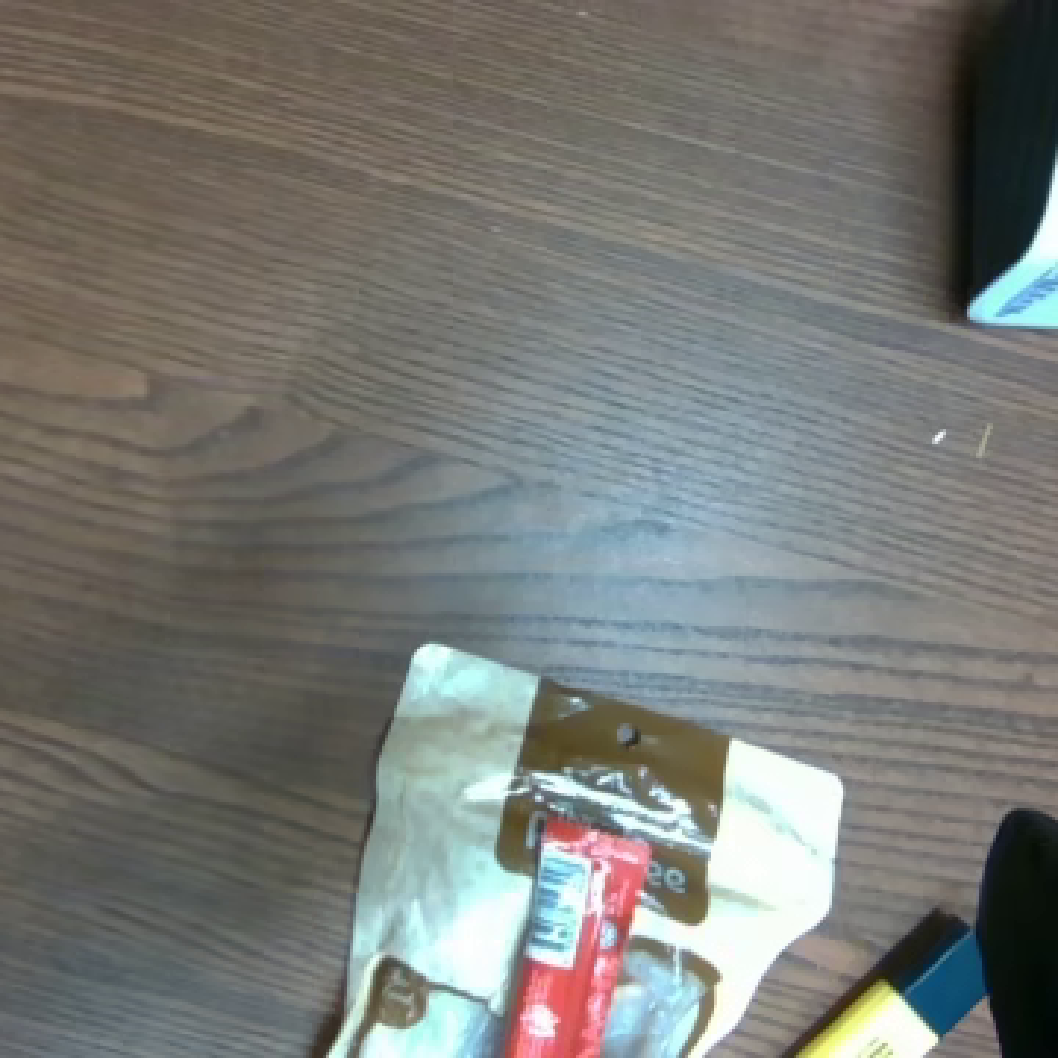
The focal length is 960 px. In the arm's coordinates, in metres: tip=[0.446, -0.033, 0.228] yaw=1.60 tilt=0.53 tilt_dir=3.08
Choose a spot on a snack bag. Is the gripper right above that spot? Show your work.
Snack bag: pixel (515, 750)
Going straight down, the gripper lands at: (416, 678)
Gap right in the image ~ 0.033 m
Gap up in the image ~ -0.023 m
Image right, in the arm's axes = (cos(yaw), sin(yaw)) = (cos(1.60), sin(1.60)) = (-0.029, 1.000)
Image up, in the arm's axes = (-sin(yaw), cos(yaw)) = (-1.000, -0.029)
Move = gap right * image right + gap up * image up = 0.033 * (-0.029, 1.000) + (-0.023) * (-1.000, -0.029) = (0.022, 0.034) m
New position = tip + move = (0.446, -0.033) + (0.022, 0.034) = (0.468, 0.001) m
Distance to move = sqrt(0.022**2 + 0.034**2) = 0.040 m
Lined up (within 0.02 m)? 0.040 >= 0.02, so no
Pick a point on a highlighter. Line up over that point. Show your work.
Highlighter: pixel (912, 1003)
Going straight down, the gripper lands at: (416, 678)
Gap right in the image ~ 0.166 m
Gap up in the image ~ -0.104 m
Image right, in the arm's axes = (cos(yaw), sin(yaw)) = (cos(1.60), sin(1.60)) = (-0.029, 1.000)
Image up, in the arm's axes = (-sin(yaw), cos(yaw)) = (-1.000, -0.029)
Move = gap right * image right + gap up * image up = 0.166 * (-0.029, 1.000) + (-0.104) * (-1.000, -0.029) = (0.099, 0.169) m
New position = tip + move = (0.446, -0.033) + (0.099, 0.169) = (0.545, 0.136) m
Distance to move = sqrt(0.099**2 + 0.169**2) = 0.196 m
Lined up to begin with (within 0.02 m)? 0.196 >= 0.02, so no
